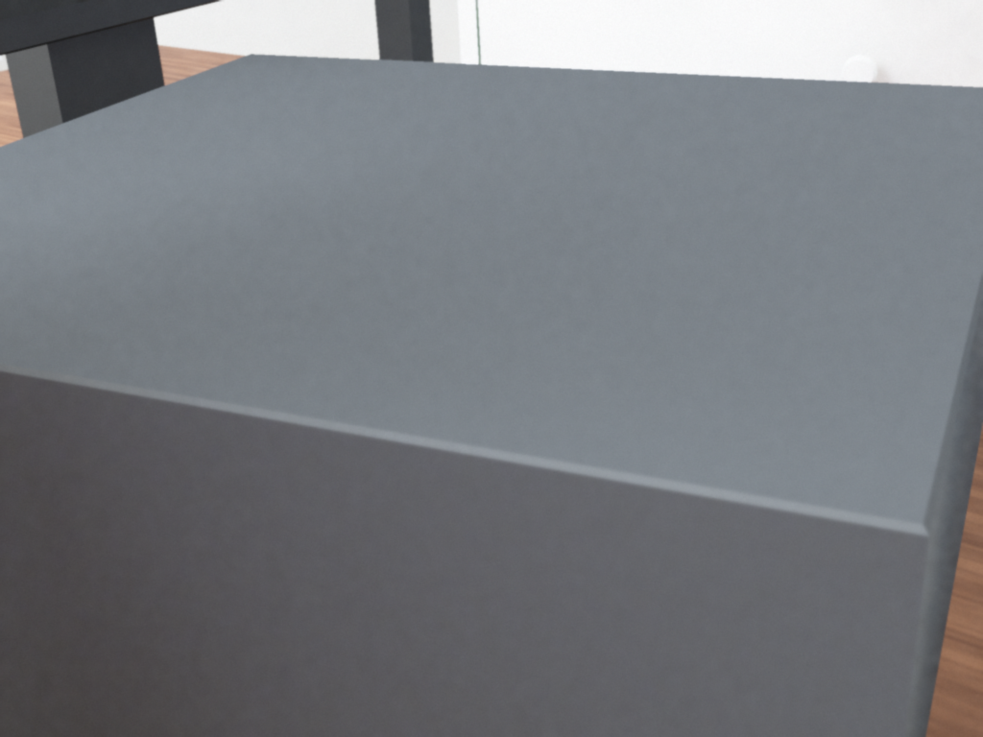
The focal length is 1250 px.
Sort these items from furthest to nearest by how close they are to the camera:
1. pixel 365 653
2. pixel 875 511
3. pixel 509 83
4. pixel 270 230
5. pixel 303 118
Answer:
pixel 509 83
pixel 303 118
pixel 270 230
pixel 365 653
pixel 875 511

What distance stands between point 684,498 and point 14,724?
13.8 cm

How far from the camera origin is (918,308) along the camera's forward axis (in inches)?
7.20

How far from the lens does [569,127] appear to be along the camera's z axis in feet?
0.93

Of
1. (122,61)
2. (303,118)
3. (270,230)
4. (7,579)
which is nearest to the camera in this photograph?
(7,579)

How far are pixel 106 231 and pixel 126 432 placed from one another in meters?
0.07

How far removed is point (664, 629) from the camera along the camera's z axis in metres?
0.15

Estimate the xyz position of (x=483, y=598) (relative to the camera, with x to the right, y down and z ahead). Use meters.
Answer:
(-0.001, 0.030, 0.161)

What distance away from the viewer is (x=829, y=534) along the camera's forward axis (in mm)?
136

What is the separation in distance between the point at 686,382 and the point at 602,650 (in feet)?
0.12

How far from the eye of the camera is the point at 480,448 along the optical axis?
0.15 meters

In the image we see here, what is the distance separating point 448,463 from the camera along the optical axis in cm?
15.4

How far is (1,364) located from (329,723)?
71mm

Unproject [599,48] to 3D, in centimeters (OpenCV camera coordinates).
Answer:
(9.6, -28.5, 111.2)

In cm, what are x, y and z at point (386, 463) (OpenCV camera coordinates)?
(-1.3, 1.2, 15.8)

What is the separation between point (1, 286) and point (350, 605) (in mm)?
87

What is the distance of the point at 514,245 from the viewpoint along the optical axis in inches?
8.49

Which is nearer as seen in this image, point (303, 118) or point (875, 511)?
point (875, 511)

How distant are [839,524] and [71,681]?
13.3 centimetres

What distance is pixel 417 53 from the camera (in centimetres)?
153.7

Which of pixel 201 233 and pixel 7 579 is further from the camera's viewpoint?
pixel 201 233

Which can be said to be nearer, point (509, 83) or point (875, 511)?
point (875, 511)

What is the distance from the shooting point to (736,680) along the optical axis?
15.0cm
